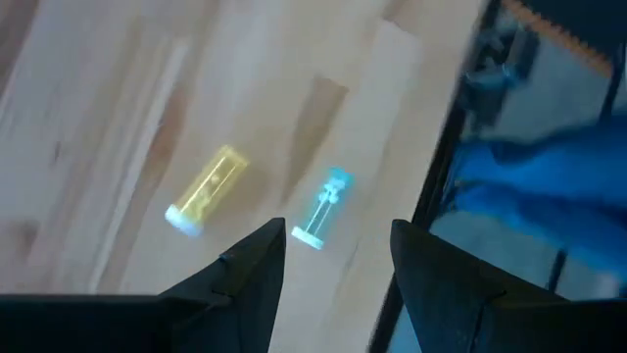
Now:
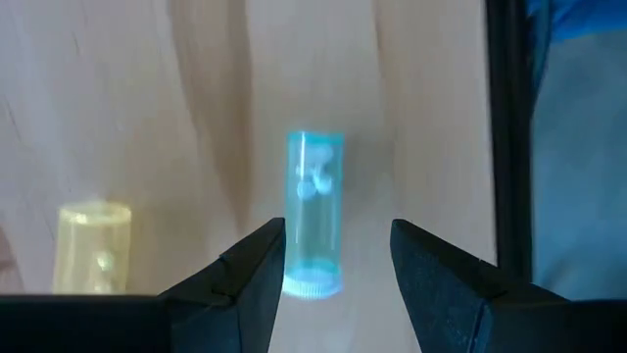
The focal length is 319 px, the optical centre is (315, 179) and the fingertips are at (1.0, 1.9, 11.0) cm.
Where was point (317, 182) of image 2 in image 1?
[331, 196]
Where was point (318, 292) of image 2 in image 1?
[316, 246]
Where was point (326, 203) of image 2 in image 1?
[331, 208]
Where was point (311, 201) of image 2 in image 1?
[323, 204]
